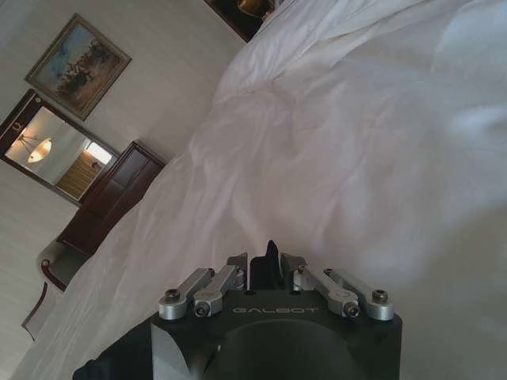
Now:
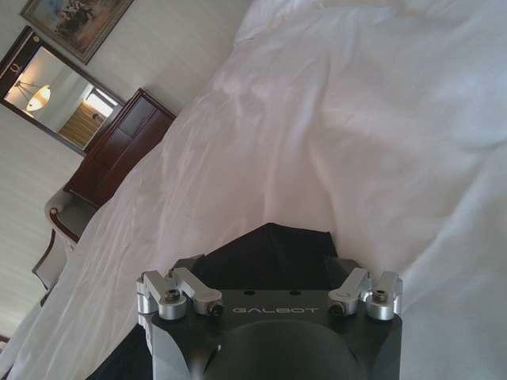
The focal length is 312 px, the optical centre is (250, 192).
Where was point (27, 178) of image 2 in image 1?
[22, 230]
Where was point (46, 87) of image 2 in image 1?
[47, 140]
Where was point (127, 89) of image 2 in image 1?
[121, 142]
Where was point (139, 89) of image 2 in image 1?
[132, 142]
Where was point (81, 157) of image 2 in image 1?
[76, 208]
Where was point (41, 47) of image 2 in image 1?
[42, 107]
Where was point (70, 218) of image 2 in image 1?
[62, 269]
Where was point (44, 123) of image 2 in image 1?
[42, 176]
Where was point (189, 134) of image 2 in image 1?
[159, 197]
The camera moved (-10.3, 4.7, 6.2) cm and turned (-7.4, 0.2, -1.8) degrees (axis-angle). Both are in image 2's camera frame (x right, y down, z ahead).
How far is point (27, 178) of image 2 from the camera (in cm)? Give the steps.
Same point in image 1: (22, 230)
Lens distortion: small
With the camera's turn undone = (22, 230) rotated by (7.4, -0.2, 1.8) degrees = (21, 182)
Disparity in x = 21 - 27 = -6 px, too small to triangulate
Depth ~ 309.4 cm
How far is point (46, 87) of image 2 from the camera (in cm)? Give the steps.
Same point in image 1: (47, 140)
Lens distortion: small
With the camera's turn undone = (47, 140) rotated by (7.4, -0.2, 1.8) degrees = (41, 91)
Disparity in x = 41 - 46 = -5 px, too small to triangulate
Depth ~ 286.3 cm
